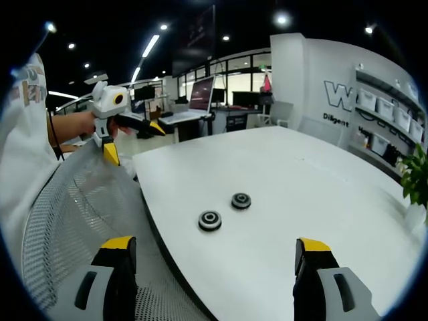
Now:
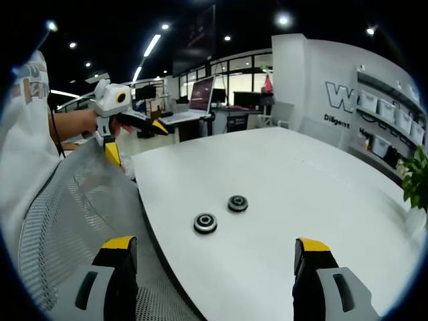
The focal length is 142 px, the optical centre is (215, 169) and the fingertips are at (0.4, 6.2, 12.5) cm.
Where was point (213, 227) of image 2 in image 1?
[217, 225]
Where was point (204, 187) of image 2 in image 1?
[206, 186]
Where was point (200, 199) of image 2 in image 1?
[202, 198]
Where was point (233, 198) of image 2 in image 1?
[237, 195]
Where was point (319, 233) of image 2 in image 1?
[320, 232]
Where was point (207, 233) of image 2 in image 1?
[212, 230]
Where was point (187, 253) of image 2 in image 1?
[192, 251]
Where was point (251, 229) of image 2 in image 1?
[254, 226]
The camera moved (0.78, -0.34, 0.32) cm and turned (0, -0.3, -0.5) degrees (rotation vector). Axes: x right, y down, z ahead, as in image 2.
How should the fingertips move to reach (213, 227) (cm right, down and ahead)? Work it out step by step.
In image 1: (217, 225)
Lens distortion: small
With the camera's turn undone = (217, 225) rotated by (0, 0.3, 0.5) degrees = (217, 225)
Shift in x = 217 - 213 = 4 px, too small to triangulate
Depth ≈ 23.6 cm
Right of the camera ≈ -0.4 cm
Down from the camera ≈ 10.2 cm
From the fingertips = (right, down, depth) - fingertips = (-0.4, 10.2, 23.6) - (0.4, 6.2, 12.5) = (-0.8, 4.0, 11.1) cm
Between the fingers? no
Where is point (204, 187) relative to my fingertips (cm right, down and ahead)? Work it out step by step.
In image 1: (206, 186)
Lens distortion: small
With the camera's turn undone = (206, 186) rotated by (0, 0.3, 0.5) degrees = (207, 186)
Shift in x = 207 - 204 = 3 px, too small to triangulate
Depth ≈ 36.8 cm
Right of the camera ≈ -3.0 cm
Down from the camera ≈ 4.6 cm
From the fingertips = (right, down, depth) - fingertips = (-3.0, 4.6, 36.8) - (0.4, 6.2, 12.5) = (-3.4, -1.6, 24.3) cm
Between the fingers? no
